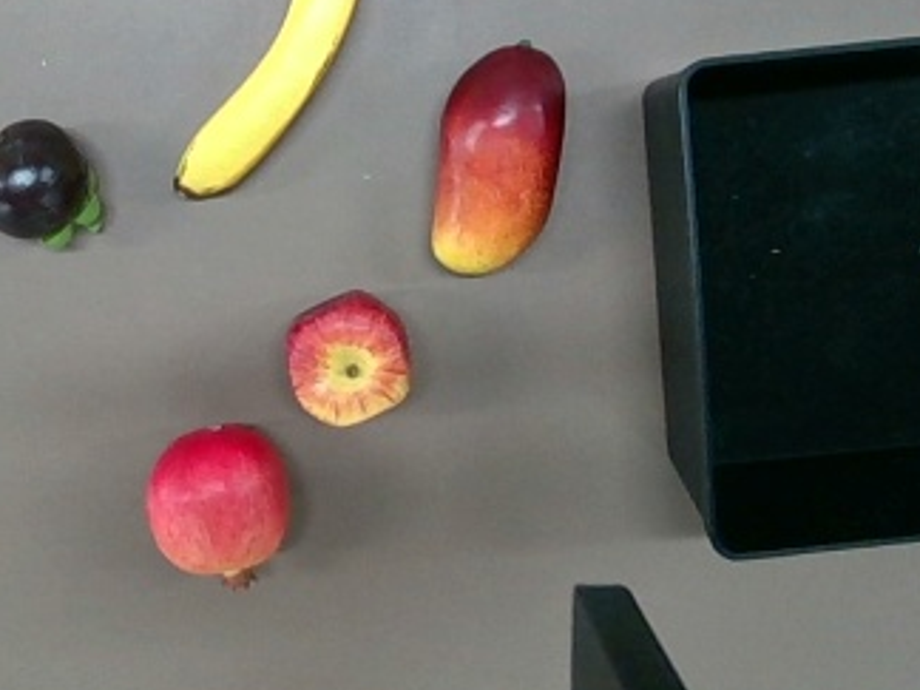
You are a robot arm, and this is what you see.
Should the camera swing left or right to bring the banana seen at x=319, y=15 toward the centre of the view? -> Left
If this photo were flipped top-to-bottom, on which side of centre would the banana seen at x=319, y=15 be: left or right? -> Left
